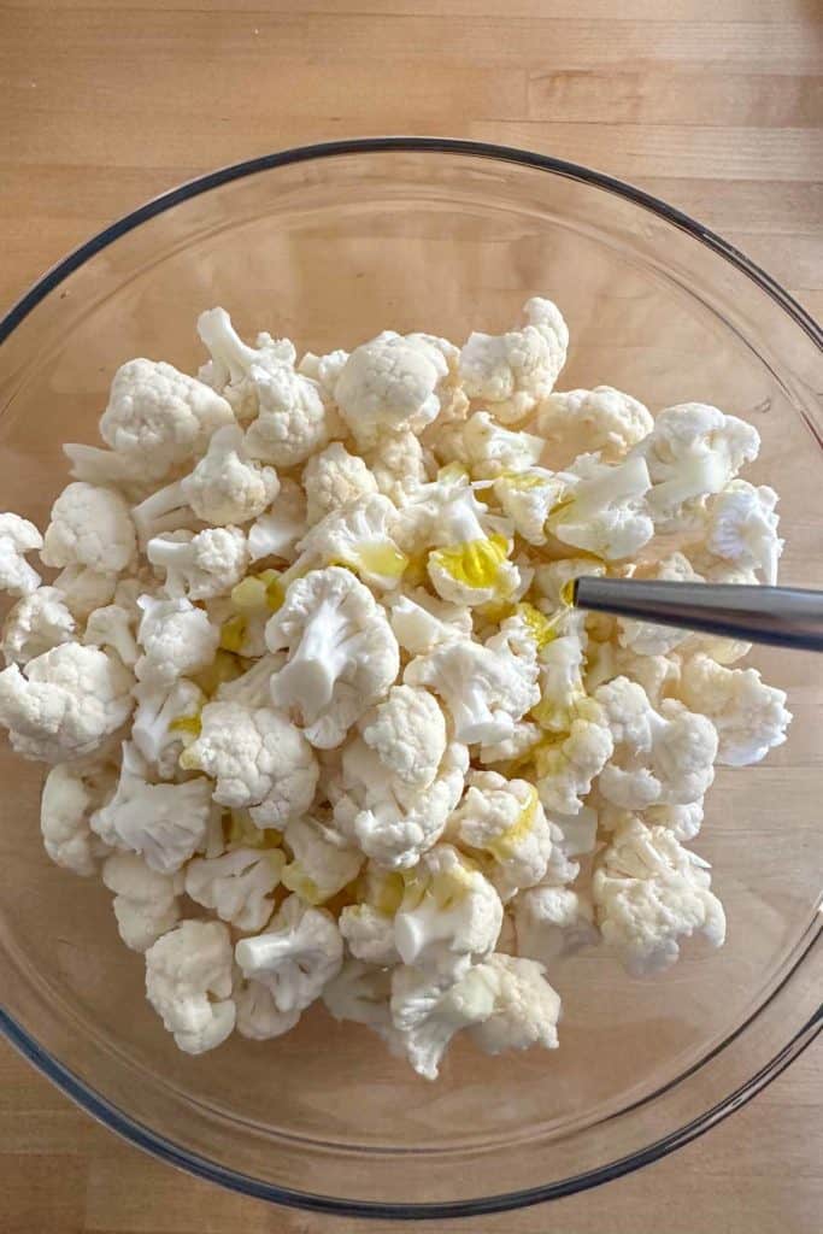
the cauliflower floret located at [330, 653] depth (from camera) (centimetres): 43
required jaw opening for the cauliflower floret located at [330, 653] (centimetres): 3
